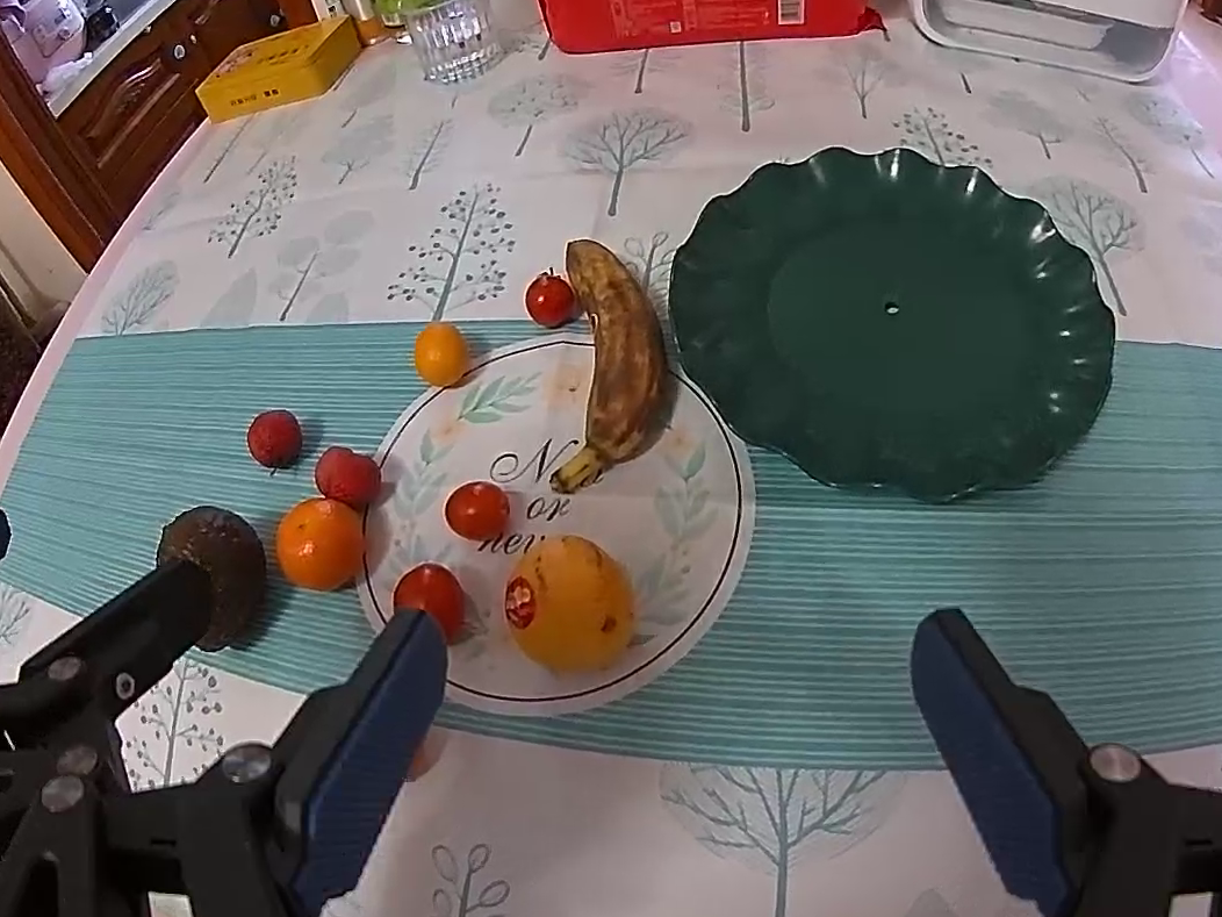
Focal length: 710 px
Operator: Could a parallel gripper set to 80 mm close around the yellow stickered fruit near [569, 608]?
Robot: Yes.
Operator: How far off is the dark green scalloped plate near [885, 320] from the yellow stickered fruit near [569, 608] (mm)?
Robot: Around 224 mm.
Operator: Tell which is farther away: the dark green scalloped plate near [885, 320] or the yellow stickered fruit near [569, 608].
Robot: The dark green scalloped plate.
